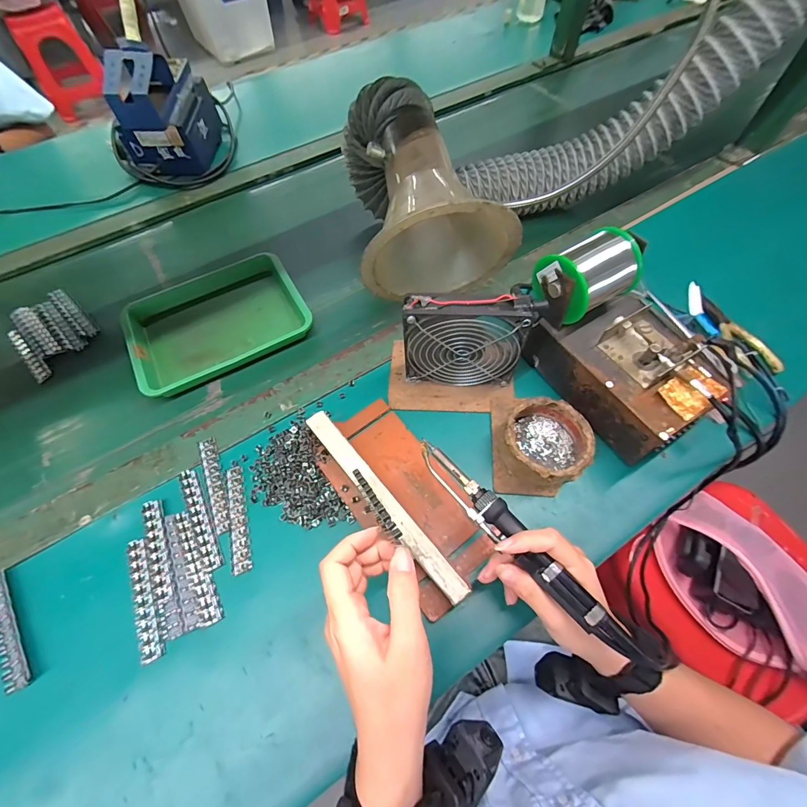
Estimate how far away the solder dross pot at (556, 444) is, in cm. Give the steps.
Endpoints: (505, 437), (595, 437)
True size ≈ 9.1 cm
Apparent size = 595 − 505 = 90 px
Focal length ≈ 380 px
Distance = focal length × true size ÷ apparent size = 380 × 9.1 ÷ 90 = 38.4 cm
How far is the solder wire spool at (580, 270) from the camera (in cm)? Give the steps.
Endpoints: (535, 298), (636, 238)
True size ≈ 11.8 cm
Apparent size = √((636 − 535)² + (298 − 238)²) = 117 px
Distance = focal length × true size ÷ apparent size = 380 × 11.8 ÷ 117 = 38.3 cm
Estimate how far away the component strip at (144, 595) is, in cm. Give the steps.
Endpoints: (136, 540), (153, 661)
True size ≈ 11.2 cm
Apparent size = √((153 − 136)² + (661 − 540)²) = 122 px
Distance = focal length × true size ÷ apparent size = 380 × 11.2 ÷ 122 = 34.9 cm
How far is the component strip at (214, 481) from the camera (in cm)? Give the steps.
Endpoints: (206, 439), (226, 533)
True size ≈ 10.0 cm
Apparent size = √((226 − 206)² + (533 − 439)²) = 96 px
Distance = focal length × true size ÷ apparent size = 380 × 10.0 ÷ 96 = 39.6 cm
